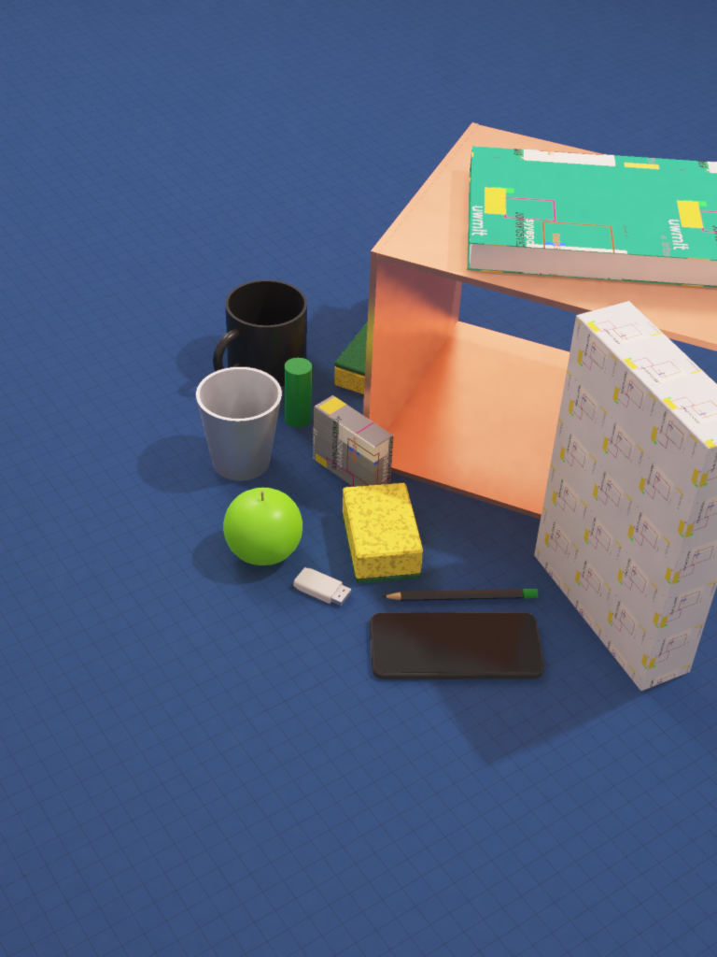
Q1. distance camera the box seen at [634, 493]
Reply in plain English.
A1. That's 1.09 m.

Q2. How far are the plug seen at [321, 586] and the box seen at [634, 493] from each other? Reply in plain English.
A2. Looks like 0.31 m.

Q3. I want to know how far the cup seen at [239, 437] is from the camera. Reply in plain English.
A3. Maybe 1.30 m.

Q4. The plug seen at [321, 586] — depth? Reply in plain English.
A4. 1.23 m or so.

Q5. I'm checking: the cylinder seen at [298, 392] further than 3 m from the camera?
A5. no

